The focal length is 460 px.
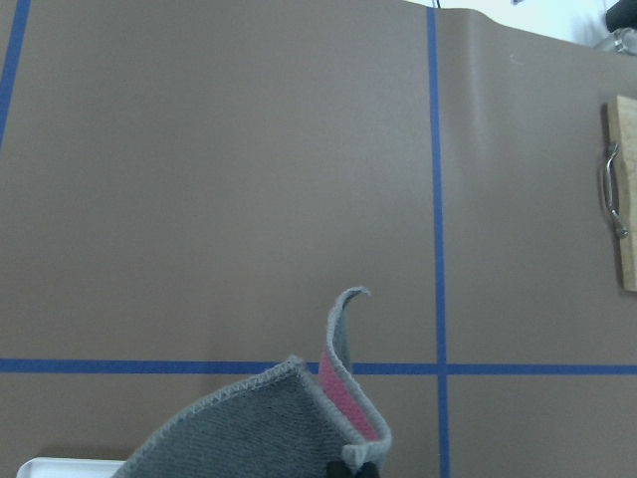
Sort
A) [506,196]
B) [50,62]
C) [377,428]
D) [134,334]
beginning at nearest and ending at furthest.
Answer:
[377,428] → [134,334] → [50,62] → [506,196]

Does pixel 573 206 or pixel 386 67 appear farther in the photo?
pixel 573 206

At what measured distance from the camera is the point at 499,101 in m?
0.533

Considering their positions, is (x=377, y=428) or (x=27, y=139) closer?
(x=377, y=428)

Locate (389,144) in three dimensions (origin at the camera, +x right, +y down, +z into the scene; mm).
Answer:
(73, -100, 478)

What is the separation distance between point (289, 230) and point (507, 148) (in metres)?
0.275

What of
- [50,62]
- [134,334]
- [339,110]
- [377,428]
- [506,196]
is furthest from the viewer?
[506,196]

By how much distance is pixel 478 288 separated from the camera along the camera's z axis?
0.474 metres

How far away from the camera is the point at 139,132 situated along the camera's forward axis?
0.406 metres

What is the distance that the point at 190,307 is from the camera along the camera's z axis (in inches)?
15.26

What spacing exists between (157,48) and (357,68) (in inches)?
7.82

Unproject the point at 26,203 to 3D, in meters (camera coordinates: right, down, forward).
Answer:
(-0.233, -0.030, 0.367)

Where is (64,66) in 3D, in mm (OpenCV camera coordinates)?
(-220, -152, 399)

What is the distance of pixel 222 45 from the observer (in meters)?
0.446

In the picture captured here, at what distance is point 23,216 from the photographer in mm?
365

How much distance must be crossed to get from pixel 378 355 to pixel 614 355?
11.12 inches

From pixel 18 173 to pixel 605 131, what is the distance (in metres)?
0.636

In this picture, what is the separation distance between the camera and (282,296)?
1.354ft

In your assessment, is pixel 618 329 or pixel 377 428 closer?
pixel 377 428

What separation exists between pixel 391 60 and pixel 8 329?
0.436 m

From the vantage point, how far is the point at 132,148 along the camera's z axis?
0.401m

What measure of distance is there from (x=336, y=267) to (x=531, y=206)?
0.799 feet

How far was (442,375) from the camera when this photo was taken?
1.453ft
